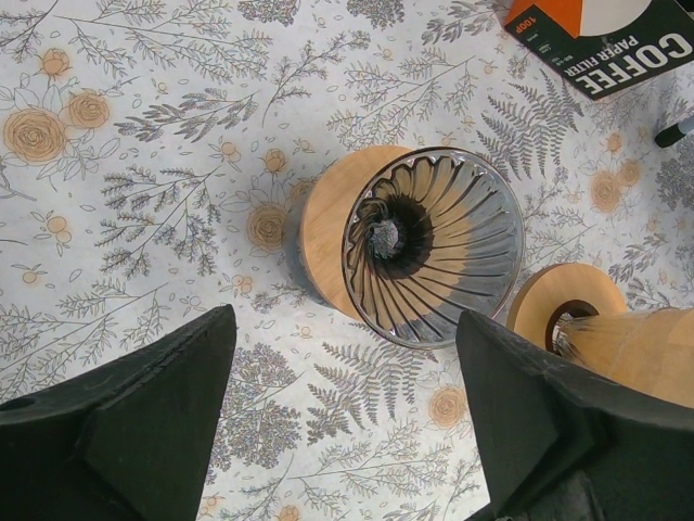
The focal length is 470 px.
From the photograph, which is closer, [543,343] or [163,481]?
[163,481]

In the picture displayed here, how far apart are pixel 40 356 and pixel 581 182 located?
0.52 m

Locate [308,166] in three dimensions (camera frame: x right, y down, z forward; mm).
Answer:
(-33, -80, 402)

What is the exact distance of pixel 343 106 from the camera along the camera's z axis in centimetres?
41.1

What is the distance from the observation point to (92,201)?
1.153 ft

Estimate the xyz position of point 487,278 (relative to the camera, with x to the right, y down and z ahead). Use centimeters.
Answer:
(8.6, 1.1, 28.4)

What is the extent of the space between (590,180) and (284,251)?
1.117 feet

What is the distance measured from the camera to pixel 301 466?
40.1cm

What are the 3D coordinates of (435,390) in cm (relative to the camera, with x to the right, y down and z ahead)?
(8.4, 12.3, 44.1)

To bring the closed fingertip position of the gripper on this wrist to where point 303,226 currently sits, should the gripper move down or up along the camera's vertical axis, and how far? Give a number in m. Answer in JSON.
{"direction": "up", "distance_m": 0.042}

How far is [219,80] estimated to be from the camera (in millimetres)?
379

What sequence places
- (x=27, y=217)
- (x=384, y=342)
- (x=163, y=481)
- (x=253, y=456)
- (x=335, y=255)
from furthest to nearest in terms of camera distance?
(x=384, y=342) → (x=253, y=456) → (x=27, y=217) → (x=335, y=255) → (x=163, y=481)

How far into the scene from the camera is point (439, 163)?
252 millimetres

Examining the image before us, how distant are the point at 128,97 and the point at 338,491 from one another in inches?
14.61

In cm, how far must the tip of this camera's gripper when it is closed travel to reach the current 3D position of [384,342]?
28.3

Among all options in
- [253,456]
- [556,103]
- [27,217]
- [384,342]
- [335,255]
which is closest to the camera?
[335,255]

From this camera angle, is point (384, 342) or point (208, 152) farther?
point (384, 342)

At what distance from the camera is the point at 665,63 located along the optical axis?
0.40 meters

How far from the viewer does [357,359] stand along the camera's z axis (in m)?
0.42

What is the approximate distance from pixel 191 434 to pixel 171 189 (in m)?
0.29

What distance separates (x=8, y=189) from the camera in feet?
1.10

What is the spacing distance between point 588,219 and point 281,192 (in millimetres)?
331

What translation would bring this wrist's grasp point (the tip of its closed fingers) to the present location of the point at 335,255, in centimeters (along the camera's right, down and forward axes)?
(-0.7, -2.3, 14.9)

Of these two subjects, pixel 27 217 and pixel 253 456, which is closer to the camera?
pixel 27 217

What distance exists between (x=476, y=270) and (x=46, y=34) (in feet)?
1.15

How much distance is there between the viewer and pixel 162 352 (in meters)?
0.10

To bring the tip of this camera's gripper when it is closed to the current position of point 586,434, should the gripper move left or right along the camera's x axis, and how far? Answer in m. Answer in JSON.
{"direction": "right", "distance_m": 0.036}
